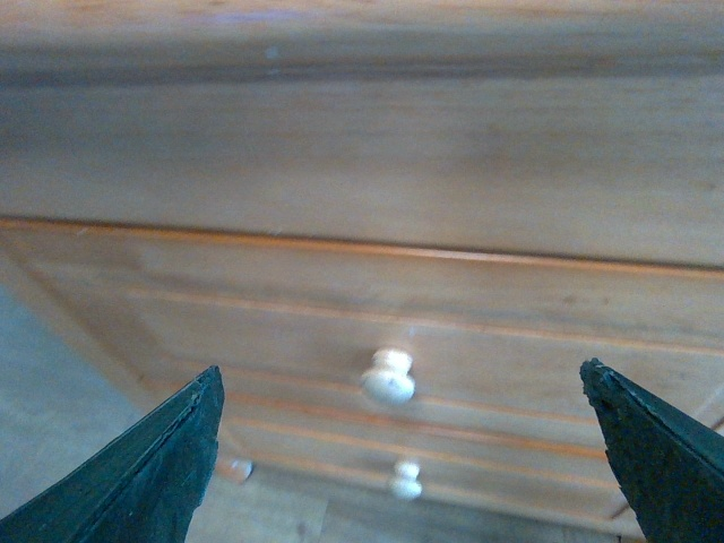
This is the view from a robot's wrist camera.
Report the depth value at the drawer at (475, 307). In centimetres, please. 16.8 centimetres
depth of the knob at (387, 377)
In centimetres, please. 20.2 centimetres
Determine whether the surface at (401, 303) is positioned farther from the camera than the surface at (1, 286). no
Please determine whether the surface at (397, 250) is closer to the camera than the surface at (152, 356). yes
Does the surface at (344, 289) or the surface at (540, 147) sit farther from the camera? the surface at (344, 289)
So how far is the drawer at (475, 307) from the knob at (387, 377) (centimetres)? 5.7 centimetres
Measure the straight-line distance from the surface at (1, 286) to the surface at (344, 289). In centimetres, please. 19.4 centimetres
I want to know how far the surface at (572, 310) is from the camera. In centimetres, please. 15.9 centimetres
